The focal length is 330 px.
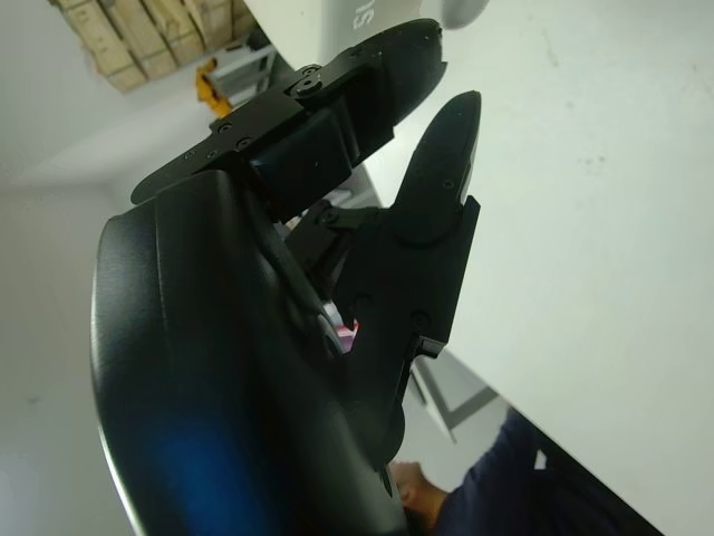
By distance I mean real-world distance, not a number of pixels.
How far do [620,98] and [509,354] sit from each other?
41.7cm

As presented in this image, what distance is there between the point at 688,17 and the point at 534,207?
16.9 centimetres

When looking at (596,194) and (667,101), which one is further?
(596,194)

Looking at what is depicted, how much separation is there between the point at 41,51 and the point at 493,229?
2.96m

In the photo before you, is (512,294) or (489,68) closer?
(489,68)

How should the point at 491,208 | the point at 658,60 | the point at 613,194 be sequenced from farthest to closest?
the point at 491,208 > the point at 613,194 > the point at 658,60

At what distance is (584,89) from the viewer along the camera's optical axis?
20.9cm

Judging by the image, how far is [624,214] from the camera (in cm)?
23.3

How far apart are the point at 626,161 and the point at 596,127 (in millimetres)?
29

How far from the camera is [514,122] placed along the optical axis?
0.878ft

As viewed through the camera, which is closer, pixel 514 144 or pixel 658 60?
pixel 658 60

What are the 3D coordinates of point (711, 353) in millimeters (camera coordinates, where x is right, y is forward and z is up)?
(263, 231, -68)

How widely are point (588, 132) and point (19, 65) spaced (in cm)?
310.0

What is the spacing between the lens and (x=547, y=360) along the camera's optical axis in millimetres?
434

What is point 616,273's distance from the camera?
0.870 feet

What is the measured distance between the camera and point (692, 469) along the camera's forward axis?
30.7 centimetres

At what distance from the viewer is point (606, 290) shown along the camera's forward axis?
0.28m

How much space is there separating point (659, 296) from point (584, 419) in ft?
0.90

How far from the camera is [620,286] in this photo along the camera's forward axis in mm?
269

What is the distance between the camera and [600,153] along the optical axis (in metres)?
0.22

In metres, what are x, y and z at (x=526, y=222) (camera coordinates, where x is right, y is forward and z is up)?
(0.173, 0.323, 0.035)

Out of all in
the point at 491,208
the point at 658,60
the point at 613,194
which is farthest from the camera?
the point at 491,208

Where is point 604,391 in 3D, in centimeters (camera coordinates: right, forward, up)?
(28.3, 36.4, -14.6)
